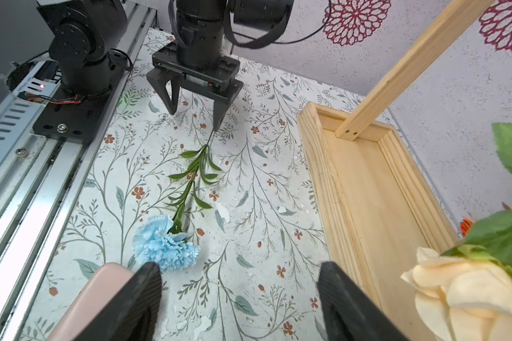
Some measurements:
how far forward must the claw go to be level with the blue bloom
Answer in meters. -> about 0.110 m
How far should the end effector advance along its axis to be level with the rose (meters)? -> about 0.016 m
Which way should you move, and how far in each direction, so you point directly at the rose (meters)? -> right: 0.129 m, down: 0.046 m
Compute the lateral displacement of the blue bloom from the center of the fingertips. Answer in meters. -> left: 0.085 m
